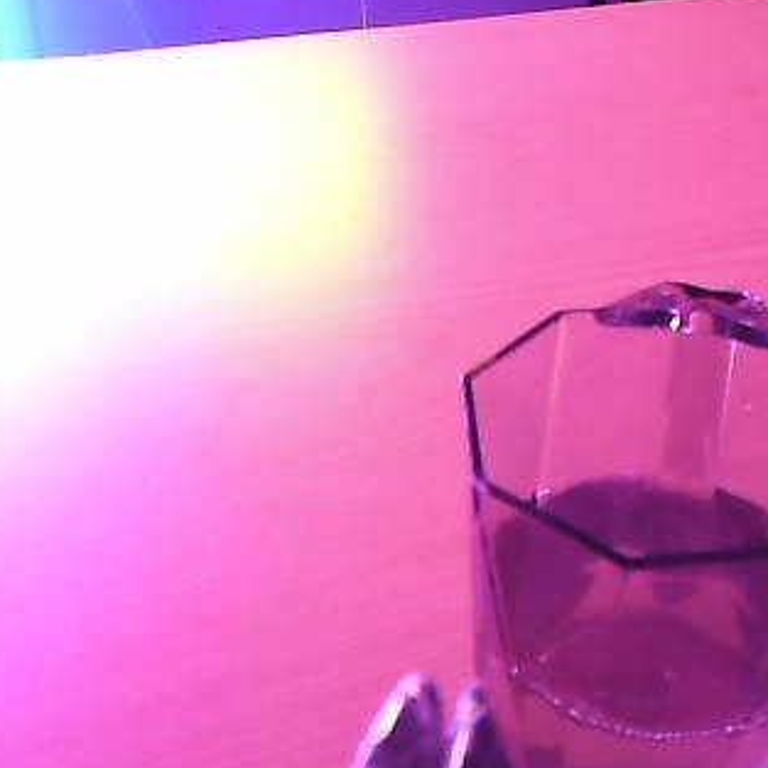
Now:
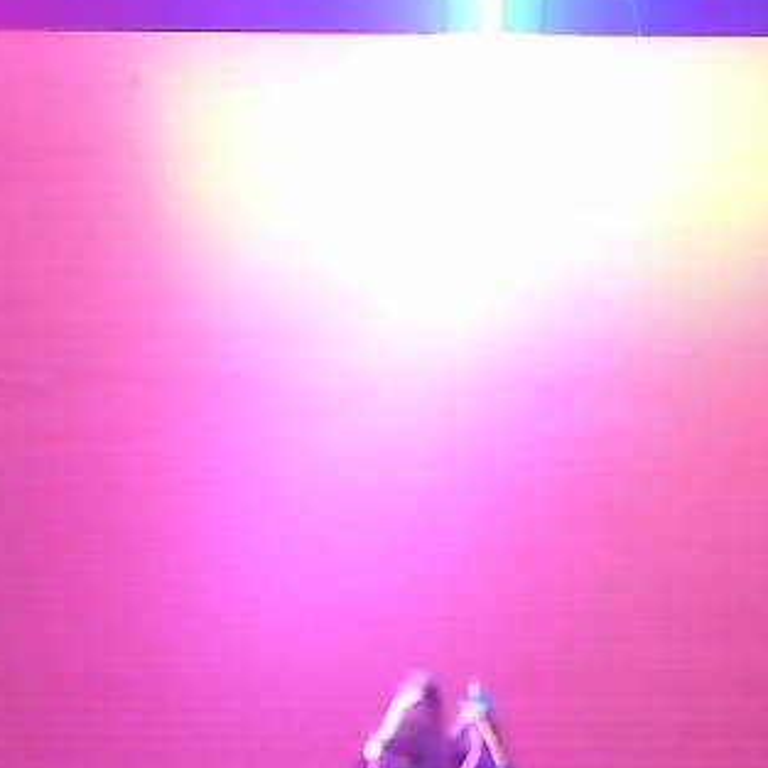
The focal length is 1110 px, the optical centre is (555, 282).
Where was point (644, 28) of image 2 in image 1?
[155, 44]
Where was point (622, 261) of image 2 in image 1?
[33, 299]
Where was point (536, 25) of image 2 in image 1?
[30, 50]
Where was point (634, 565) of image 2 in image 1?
[18, 623]
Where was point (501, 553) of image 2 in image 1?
out of view
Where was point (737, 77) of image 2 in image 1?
[179, 88]
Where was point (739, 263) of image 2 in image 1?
[165, 279]
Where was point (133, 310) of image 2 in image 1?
out of view
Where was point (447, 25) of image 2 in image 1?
out of view
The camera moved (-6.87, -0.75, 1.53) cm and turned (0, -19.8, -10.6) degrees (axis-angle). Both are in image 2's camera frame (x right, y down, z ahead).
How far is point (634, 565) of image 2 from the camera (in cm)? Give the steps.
In image 1: (18, 623)
Lens distortion: small
Without the rotation = (18, 623) rotated by (0, 19.8, 10.6) degrees = (390, 528)
Parallax in x = 390 - 634 = -244 px
Pixels from centre = 390 - 555 = -165 px
Depth = (focal length * move right - pixels from centre * move ahead) / parallax = (1110 * (-6.87) - (-165) * 1.53) / (-244) = (-7625.7 - (-252.45)) / (-244) = -7373.25 / (-244) = 30.2 cm
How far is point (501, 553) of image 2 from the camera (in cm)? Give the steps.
In image 1: out of view, so can't triangulate
Estimated depth ≈ 31.2 cm
